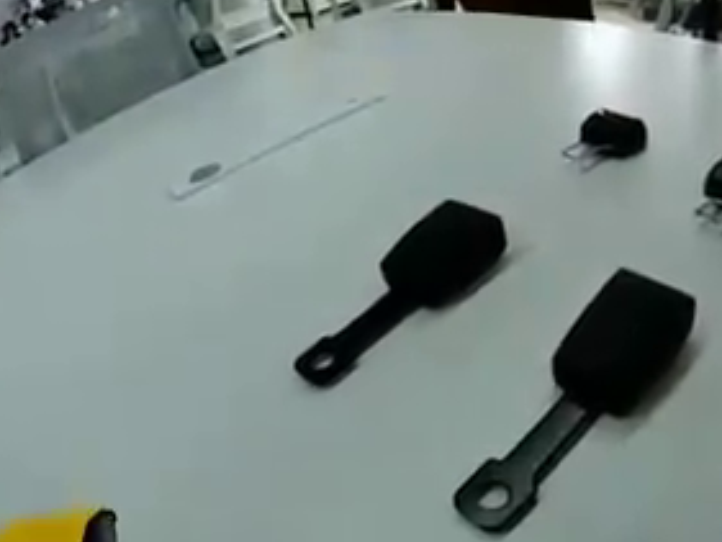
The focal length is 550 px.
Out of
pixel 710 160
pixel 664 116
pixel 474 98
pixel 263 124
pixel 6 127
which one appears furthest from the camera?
pixel 6 127

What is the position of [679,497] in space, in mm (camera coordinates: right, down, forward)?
(135, 100, 192)

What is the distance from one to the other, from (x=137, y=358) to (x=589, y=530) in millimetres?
303

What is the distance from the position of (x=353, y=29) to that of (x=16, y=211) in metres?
0.74

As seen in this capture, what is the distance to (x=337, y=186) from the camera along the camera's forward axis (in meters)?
0.49

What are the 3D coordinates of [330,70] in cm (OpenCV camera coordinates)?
(-5.3, -31.4, 81.6)

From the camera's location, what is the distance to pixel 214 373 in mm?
330

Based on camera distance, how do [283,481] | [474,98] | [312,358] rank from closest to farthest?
[283,481] < [312,358] < [474,98]

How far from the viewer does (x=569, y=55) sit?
0.66 m

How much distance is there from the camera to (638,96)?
1.693ft

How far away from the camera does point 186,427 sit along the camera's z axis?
0.979ft

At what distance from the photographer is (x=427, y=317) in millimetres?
324

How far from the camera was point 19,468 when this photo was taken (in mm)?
296

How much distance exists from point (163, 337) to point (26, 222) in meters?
0.43

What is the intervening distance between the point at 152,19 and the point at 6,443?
1021 mm

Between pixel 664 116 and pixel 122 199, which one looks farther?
pixel 122 199

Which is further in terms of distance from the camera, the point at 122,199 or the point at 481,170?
the point at 122,199

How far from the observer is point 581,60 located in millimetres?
638

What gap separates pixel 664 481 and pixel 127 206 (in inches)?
22.64

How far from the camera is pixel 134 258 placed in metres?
0.48

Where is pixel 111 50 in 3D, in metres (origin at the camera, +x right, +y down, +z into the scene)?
(-0.547, -0.465, 1.017)

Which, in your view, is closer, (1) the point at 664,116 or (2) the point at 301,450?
(2) the point at 301,450

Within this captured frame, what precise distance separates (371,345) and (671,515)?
18.9 cm
